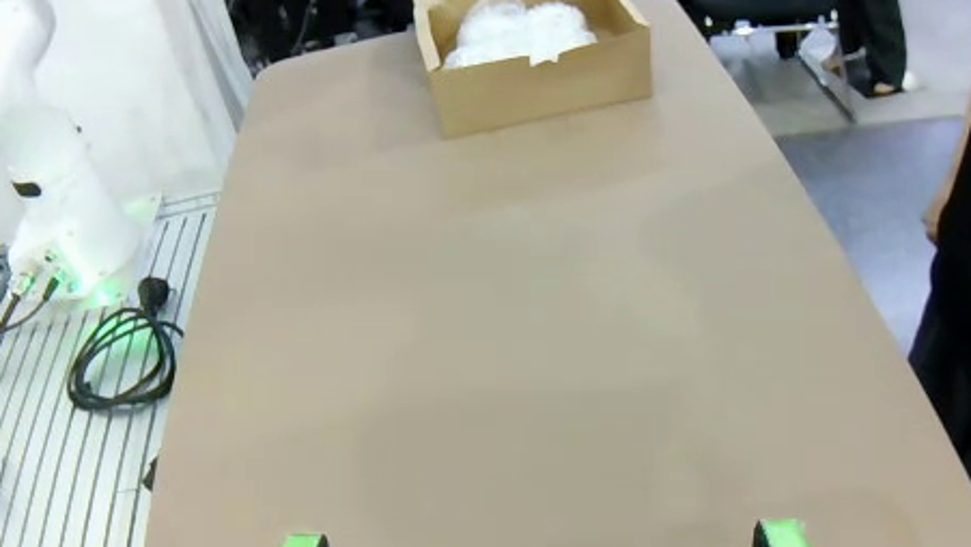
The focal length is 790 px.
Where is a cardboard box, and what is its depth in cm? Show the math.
Pixel: (479, 97)
Opposite edges: (424, 63), (644, 19)
Apparent size = √((644 - 424)² + (63 - 19)²) = 224 px
True size ≈ 23.7 cm
Depth = focal length · true size / apparent size = 790 · 23.7 / 224 = 83.6 cm
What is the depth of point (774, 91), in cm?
248.0
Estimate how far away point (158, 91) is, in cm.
183.2
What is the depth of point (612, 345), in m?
0.609
